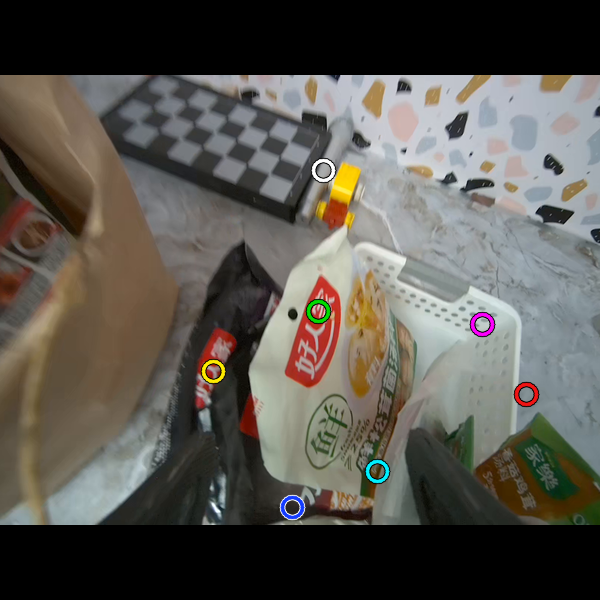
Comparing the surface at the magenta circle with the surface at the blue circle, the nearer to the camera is the surface at the blue circle.
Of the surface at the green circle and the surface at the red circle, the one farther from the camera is the surface at the red circle.
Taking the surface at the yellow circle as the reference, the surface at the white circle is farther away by 258 millimeters.
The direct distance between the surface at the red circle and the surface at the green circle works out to 347 millimeters.
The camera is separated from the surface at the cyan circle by 231 millimeters.
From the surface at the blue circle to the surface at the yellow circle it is 116 millimeters.
